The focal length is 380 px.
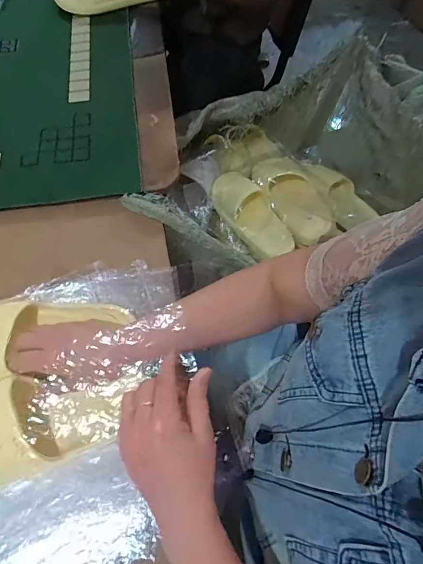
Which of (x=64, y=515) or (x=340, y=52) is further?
(x=340, y=52)

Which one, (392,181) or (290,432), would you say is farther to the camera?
(392,181)

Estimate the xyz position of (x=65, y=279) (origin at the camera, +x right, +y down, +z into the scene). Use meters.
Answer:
(-0.207, -0.004, 0.527)

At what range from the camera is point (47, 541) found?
40.3cm

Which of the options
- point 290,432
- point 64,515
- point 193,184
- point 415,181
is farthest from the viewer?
point 193,184

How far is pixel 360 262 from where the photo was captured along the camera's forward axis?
33.9 centimetres

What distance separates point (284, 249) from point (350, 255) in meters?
0.41

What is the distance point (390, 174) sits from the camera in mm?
779

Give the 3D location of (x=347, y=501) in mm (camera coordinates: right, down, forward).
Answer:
(90, 146, 270)

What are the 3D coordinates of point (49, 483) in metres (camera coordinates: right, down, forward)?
(-0.181, 0.223, 0.425)

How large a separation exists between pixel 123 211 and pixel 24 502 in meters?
0.40

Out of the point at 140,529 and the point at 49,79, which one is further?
the point at 49,79

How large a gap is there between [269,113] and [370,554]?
0.83 meters

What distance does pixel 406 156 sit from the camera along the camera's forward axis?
72.6cm

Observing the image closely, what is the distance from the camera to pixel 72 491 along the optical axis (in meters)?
0.42

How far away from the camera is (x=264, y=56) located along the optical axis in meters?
1.67

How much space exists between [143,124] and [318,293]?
1.496 ft

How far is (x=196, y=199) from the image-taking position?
32.41 inches

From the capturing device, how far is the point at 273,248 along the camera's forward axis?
75.9 centimetres

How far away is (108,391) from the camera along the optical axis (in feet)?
1.32

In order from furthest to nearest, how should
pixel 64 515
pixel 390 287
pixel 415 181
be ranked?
pixel 415 181, pixel 64 515, pixel 390 287

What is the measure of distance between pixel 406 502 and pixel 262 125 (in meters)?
0.86

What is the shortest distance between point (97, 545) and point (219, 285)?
0.999 feet
